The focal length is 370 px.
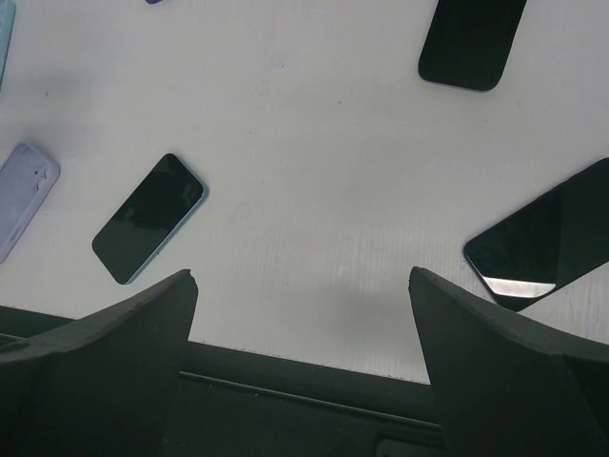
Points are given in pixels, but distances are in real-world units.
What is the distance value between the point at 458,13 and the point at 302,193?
0.764ft

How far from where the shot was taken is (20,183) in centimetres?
46.5

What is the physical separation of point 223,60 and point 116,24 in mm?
171

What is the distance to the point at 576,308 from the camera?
0.989ft

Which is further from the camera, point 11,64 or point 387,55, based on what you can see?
point 11,64

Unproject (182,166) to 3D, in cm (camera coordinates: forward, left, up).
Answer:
(41.1, 13.7, 7.0)

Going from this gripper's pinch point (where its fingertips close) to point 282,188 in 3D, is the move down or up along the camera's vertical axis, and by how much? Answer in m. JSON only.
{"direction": "up", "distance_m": 0.060}

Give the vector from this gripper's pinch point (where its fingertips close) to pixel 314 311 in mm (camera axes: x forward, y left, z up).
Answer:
(210, -11, -64)

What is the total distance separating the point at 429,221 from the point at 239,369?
0.777 feet

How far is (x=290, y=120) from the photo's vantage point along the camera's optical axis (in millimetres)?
393

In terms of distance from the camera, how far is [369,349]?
343mm

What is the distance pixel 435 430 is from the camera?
317 millimetres

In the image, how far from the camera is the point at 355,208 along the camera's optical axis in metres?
0.36

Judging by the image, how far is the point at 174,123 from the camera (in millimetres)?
428

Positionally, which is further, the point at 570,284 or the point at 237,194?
the point at 237,194

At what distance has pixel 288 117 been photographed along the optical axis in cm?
39.5

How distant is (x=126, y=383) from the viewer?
3.55 inches

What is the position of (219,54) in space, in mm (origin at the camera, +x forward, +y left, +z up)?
(428, 100, 204)

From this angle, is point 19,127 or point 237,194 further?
point 19,127

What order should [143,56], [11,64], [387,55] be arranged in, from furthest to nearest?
[11,64] > [143,56] > [387,55]

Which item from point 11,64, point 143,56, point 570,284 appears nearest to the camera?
point 570,284

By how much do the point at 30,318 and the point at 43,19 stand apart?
0.41 m

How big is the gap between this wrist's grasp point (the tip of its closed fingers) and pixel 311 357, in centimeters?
23.1

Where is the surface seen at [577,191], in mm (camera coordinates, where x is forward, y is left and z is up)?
(308, -232, 31)

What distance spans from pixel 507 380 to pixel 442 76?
13.44 inches

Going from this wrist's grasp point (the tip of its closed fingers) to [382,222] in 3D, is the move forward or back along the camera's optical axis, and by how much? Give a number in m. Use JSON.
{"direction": "forward", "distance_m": 0.205}

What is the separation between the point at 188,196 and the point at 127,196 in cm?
8.4
